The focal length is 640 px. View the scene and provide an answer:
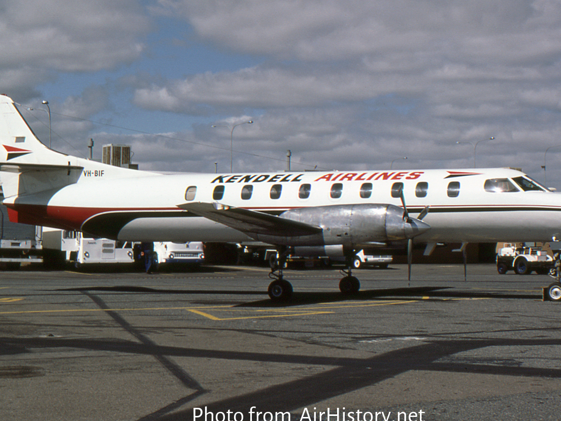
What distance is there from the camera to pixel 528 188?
1837 cm

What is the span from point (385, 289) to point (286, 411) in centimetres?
1719

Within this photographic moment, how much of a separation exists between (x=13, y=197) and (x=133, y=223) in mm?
5055

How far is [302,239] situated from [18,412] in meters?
11.9

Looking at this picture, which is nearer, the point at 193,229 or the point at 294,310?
the point at 294,310

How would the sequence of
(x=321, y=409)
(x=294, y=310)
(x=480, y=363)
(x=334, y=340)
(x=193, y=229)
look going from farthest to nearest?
(x=193, y=229)
(x=294, y=310)
(x=334, y=340)
(x=480, y=363)
(x=321, y=409)

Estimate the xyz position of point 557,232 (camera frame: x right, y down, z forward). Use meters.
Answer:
(7.90, 0.62, 17.91)

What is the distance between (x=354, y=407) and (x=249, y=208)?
14216 millimetres

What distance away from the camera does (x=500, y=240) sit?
1937 cm

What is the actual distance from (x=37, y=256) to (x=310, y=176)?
74.5ft

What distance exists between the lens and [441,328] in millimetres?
12894

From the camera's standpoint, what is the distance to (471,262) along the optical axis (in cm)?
6368

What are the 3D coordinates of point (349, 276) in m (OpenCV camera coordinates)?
(2.27, 2.16, 20.94)

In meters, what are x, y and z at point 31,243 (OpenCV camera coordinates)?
(-13.99, 1.83, 36.56)

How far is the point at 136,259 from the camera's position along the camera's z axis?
121 feet

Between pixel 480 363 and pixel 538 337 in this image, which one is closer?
pixel 480 363

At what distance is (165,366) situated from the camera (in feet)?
30.1

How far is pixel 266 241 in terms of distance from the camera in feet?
61.6

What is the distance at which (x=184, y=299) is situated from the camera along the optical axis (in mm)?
19687

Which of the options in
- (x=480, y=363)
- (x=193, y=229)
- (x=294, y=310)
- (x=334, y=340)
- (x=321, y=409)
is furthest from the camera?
(x=193, y=229)

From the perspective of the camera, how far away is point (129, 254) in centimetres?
3648

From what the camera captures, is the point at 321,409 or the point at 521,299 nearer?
the point at 321,409

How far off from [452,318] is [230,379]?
305 inches
